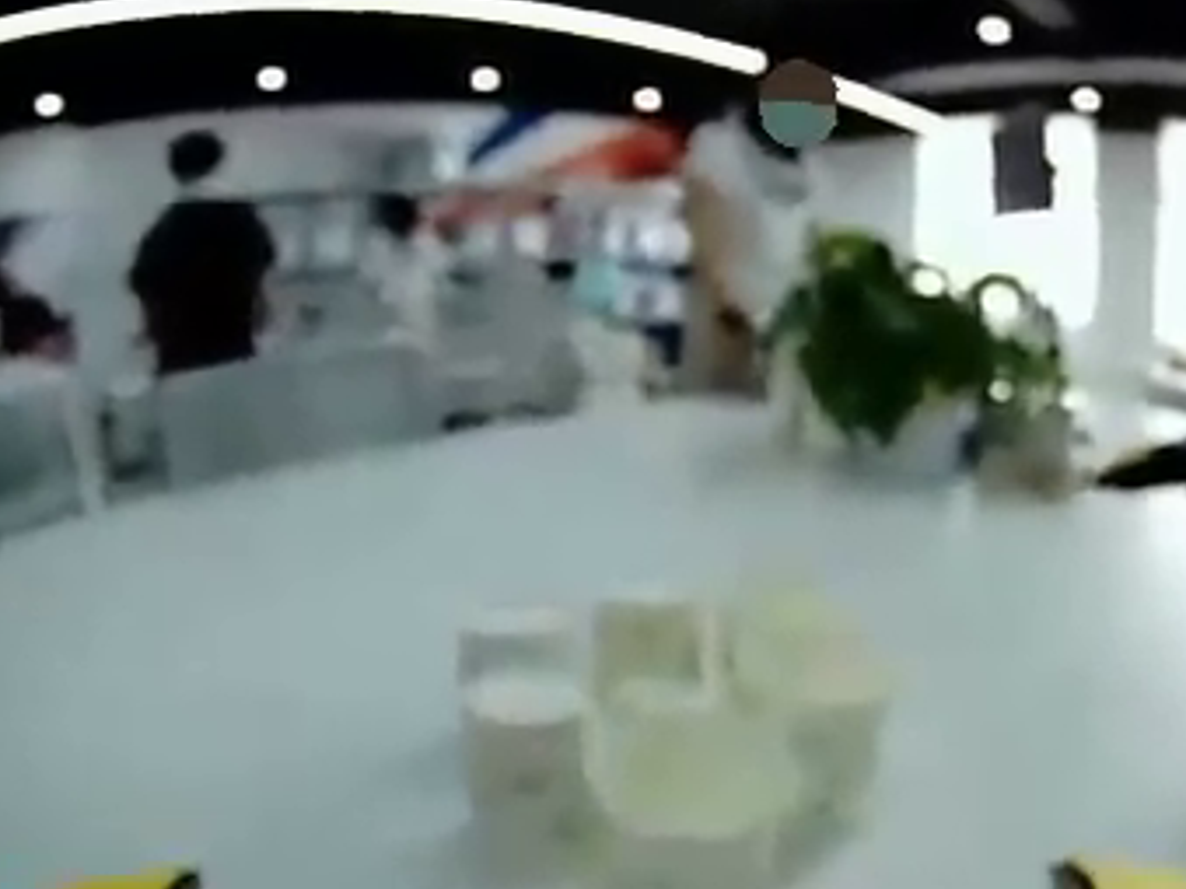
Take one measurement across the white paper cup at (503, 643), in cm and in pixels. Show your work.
Real span ≈ 5.5 cm
Edges: (461, 647), (573, 639)
Apparent span = √((573 - 461)² + (647 - 639)²) = 112 px
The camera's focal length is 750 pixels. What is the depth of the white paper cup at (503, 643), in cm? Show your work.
Depth = focal length × real span / apparent span = 750 × 5.5 / 112 = 36.8 cm
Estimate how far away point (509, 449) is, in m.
1.113
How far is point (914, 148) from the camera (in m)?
4.861
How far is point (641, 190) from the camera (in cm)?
555.0
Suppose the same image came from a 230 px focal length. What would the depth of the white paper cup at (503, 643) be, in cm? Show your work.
Depth = focal length × real span / apparent span = 230 × 5.5 / 112 = 11.3 cm
